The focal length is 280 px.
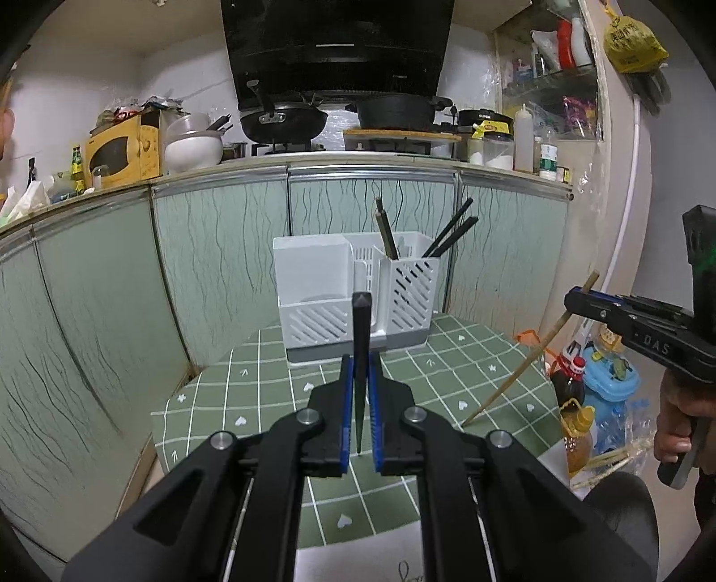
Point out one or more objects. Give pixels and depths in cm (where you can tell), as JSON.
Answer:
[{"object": "green tiled table", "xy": [268, 403], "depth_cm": 34.1}, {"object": "blue container", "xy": [608, 381]}, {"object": "white utensil holder", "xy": [351, 287]}, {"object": "black chopstick", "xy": [360, 340]}]

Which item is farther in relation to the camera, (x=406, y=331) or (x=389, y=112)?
(x=389, y=112)

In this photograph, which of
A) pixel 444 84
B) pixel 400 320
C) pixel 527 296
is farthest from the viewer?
pixel 444 84

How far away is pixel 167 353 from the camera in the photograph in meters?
0.76

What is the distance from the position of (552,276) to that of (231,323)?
1.11 m

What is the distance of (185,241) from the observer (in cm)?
69.9

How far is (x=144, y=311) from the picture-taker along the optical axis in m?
0.64

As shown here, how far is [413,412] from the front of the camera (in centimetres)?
7.6

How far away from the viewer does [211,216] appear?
67.4 cm

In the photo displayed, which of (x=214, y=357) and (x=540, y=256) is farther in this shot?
(x=214, y=357)

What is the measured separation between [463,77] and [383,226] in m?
1.26

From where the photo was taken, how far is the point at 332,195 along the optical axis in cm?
67.6

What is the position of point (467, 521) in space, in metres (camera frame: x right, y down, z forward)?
(0.022, 0.044, 0.037)

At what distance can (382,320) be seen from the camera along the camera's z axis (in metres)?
0.42

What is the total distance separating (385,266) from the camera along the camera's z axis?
0.38 meters

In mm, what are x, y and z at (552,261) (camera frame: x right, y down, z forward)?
(669, -121, 766)

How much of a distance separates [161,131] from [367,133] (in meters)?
0.78

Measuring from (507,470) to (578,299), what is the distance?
0.620ft
